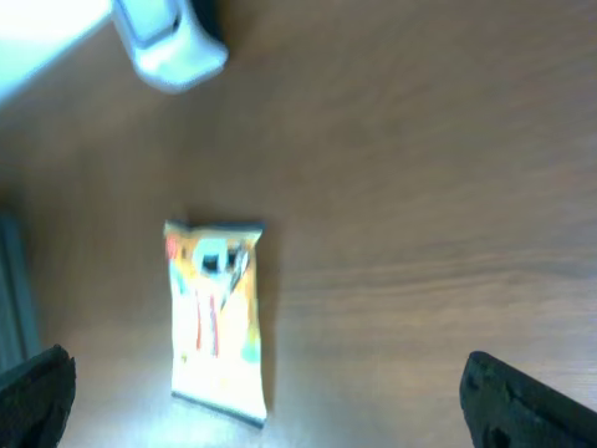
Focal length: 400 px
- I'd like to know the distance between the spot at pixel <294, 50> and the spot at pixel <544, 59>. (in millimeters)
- 215 mm
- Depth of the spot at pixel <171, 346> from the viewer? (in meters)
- 0.529 m
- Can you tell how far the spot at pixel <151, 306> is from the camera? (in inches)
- 21.2 in
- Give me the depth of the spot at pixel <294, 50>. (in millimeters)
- 406 mm
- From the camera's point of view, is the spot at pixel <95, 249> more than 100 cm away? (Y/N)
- N
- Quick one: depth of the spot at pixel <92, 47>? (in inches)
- 21.8 in
